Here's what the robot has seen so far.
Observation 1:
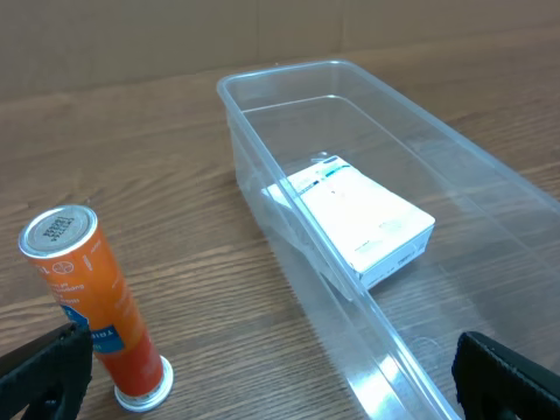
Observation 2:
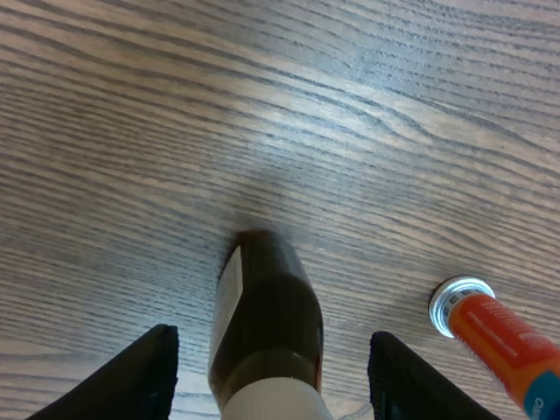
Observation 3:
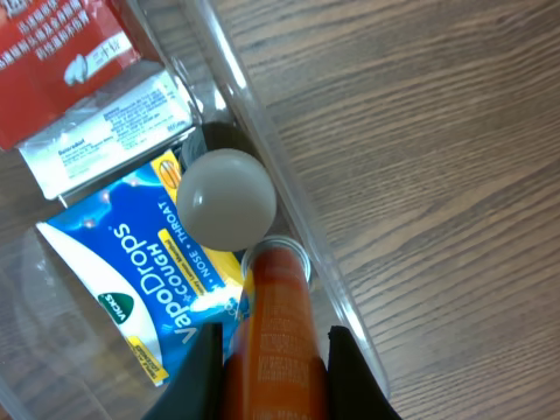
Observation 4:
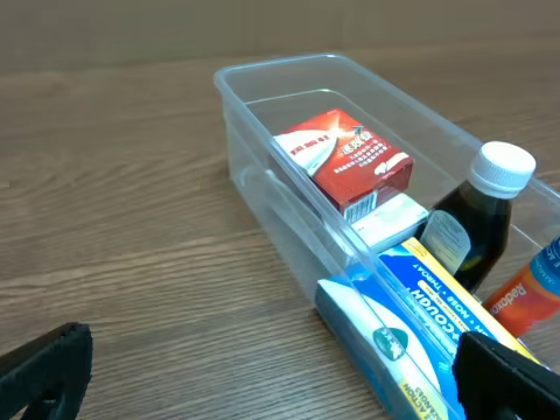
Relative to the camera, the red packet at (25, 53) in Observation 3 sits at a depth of 136 mm.
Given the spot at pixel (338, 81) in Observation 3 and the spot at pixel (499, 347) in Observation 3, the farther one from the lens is the spot at pixel (499, 347) in Observation 3.
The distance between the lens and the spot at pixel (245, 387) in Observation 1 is 228 mm.
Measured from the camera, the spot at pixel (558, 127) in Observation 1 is 460 mm away.
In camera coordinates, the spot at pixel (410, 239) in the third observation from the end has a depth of 188 mm.
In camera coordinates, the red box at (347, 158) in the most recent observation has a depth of 274 mm.
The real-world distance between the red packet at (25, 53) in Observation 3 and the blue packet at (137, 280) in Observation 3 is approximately 112 mm.
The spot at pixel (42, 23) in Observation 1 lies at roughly 476 mm from the camera.
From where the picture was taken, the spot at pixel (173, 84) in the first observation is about 543 mm away.
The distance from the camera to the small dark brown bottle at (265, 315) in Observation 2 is 106 mm.
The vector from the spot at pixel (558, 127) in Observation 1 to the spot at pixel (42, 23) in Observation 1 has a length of 656 mm.
